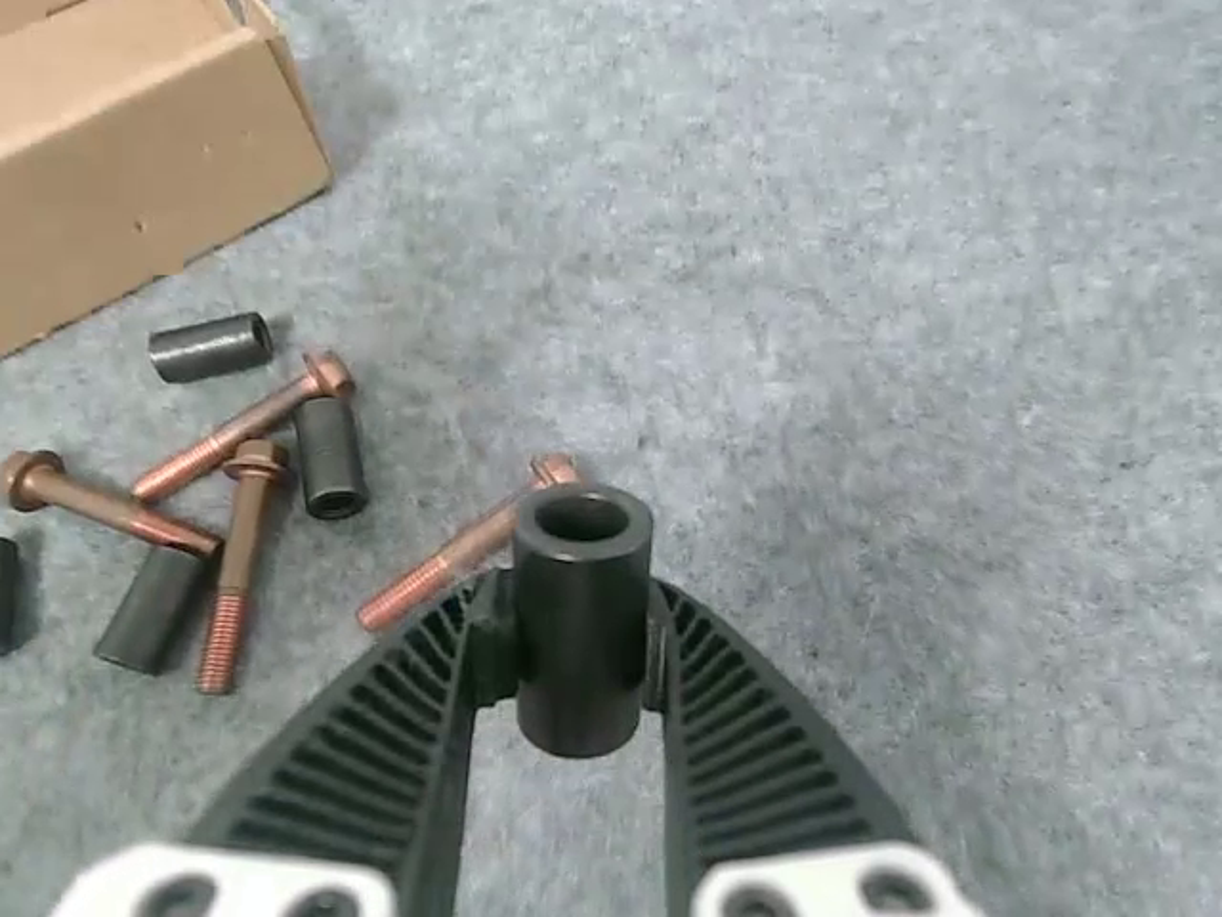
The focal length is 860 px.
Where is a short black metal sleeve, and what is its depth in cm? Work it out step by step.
Position in the image: (562, 686)
Edges: (574, 757), (584, 486)
Span in the image = √((584 - 574)² + (757 - 486)²) = 271 px
Physical span ≈ 4.1 cm
Depth = focal length × physical span / span in the image = 860 × 4.1 / 271 = 13.0 cm
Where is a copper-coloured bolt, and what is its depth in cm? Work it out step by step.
Position in the image: (325, 377)
Edges: (136, 483), (344, 365)
Span in the image = √((344 - 136)² + (483 - 365)²) = 239 px
Physical span ≈ 7.3 cm
Depth = focal length × physical span / span in the image = 860 × 7.3 / 239 = 26.3 cm
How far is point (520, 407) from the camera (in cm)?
28.2
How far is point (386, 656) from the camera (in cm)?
10.9
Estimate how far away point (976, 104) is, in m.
0.334
